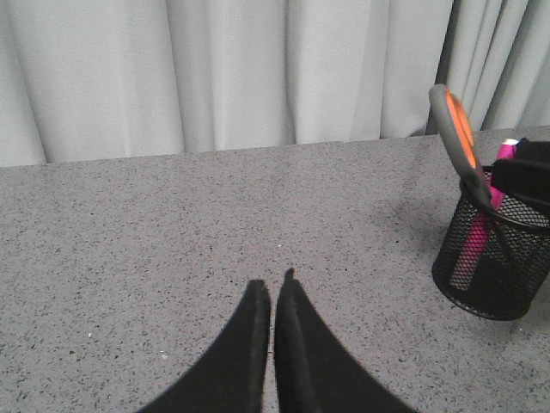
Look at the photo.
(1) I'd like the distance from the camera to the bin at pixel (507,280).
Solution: 32.8 cm
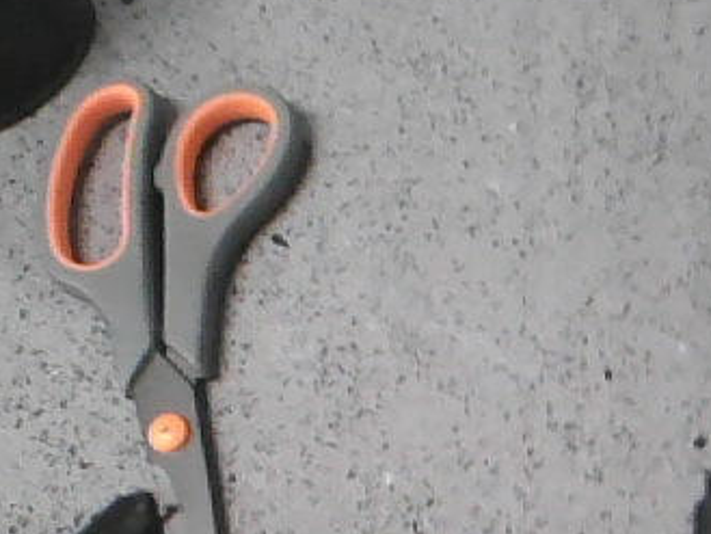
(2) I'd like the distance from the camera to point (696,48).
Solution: 30.3 cm
